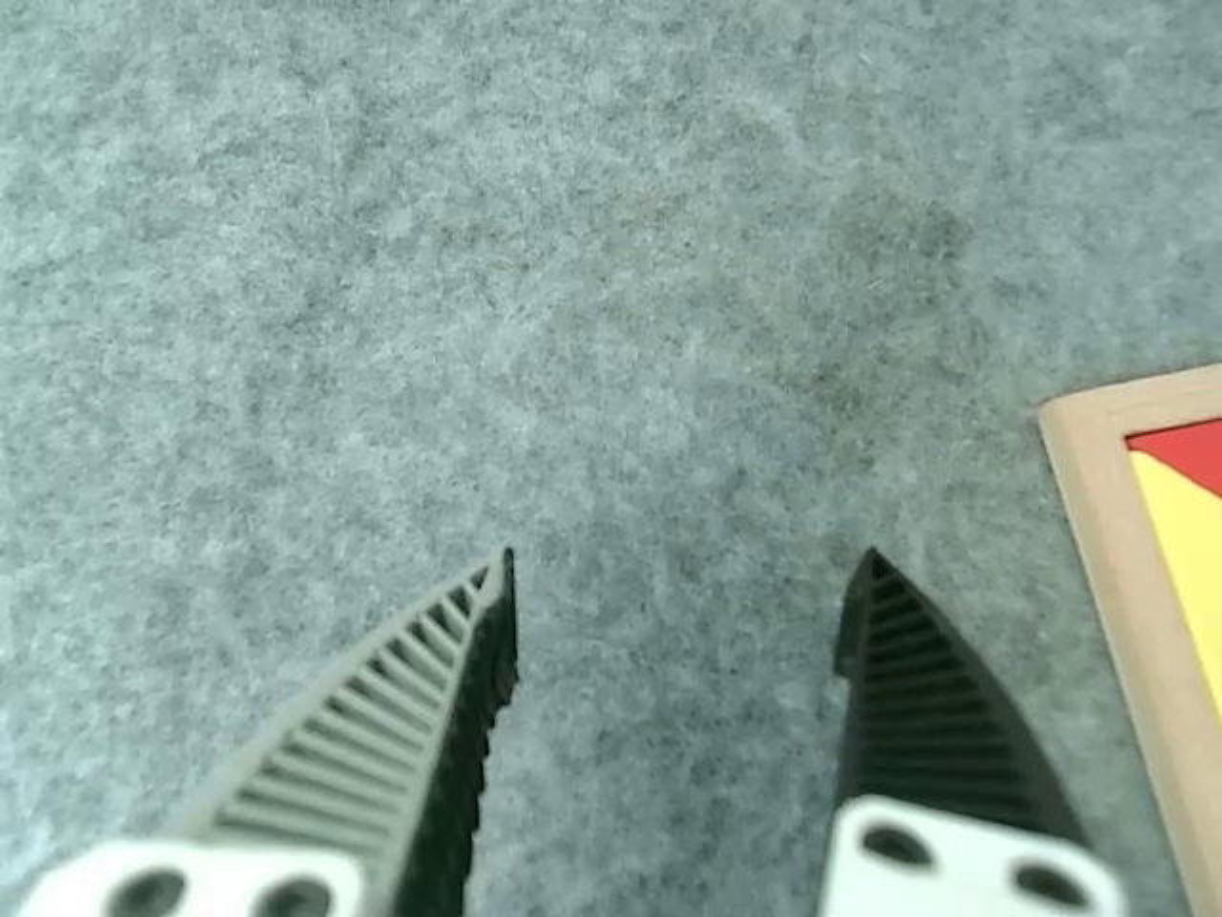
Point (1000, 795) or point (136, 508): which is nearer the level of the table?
point (136, 508)
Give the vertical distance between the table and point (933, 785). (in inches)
approximately 2.7 inches
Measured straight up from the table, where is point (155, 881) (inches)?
approximately 2.9 inches
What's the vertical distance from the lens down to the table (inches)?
approximately 6.1 inches
